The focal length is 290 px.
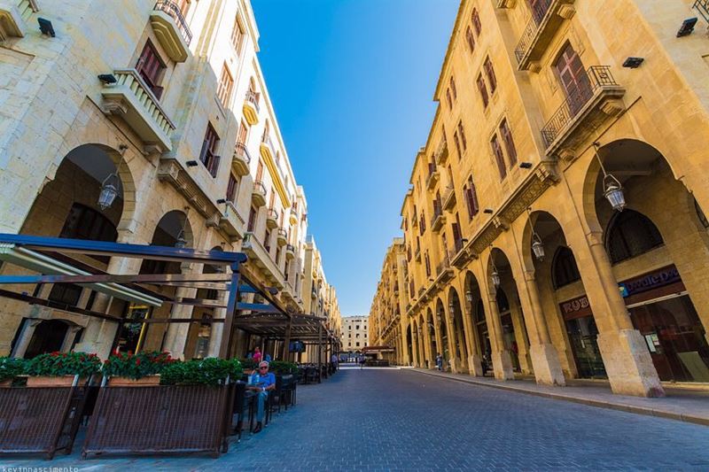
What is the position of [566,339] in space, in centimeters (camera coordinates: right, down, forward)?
(1111, 543, 1520)

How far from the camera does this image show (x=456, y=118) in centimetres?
2205

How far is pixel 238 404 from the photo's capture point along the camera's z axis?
18.2 ft

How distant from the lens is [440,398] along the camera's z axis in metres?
10.2

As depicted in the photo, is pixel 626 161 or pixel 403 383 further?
pixel 403 383

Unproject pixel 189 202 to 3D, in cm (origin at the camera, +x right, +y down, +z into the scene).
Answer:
(-663, -135, 1166)

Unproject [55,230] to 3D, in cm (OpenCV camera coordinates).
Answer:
(-992, -18, 963)

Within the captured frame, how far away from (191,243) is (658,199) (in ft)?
58.2

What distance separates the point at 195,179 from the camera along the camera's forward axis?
11.4m

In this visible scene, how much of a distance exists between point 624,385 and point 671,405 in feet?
5.51

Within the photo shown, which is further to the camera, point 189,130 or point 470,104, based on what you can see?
point 470,104

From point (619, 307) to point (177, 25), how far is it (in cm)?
1806

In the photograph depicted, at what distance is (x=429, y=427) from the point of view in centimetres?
606

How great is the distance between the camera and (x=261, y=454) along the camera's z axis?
14.9 feet

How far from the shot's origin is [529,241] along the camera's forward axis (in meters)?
13.2

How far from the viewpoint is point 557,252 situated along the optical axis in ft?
52.2

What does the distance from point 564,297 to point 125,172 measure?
1978 centimetres

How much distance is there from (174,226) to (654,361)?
20.8 meters

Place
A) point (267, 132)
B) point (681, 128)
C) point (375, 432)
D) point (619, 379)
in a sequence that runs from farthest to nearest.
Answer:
point (267, 132)
point (619, 379)
point (681, 128)
point (375, 432)

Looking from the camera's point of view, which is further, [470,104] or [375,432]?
[470,104]

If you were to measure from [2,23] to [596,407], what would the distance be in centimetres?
1639

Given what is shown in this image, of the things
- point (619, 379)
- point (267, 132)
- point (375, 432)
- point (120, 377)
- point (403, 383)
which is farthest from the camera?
point (267, 132)

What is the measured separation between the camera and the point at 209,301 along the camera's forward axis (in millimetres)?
9055
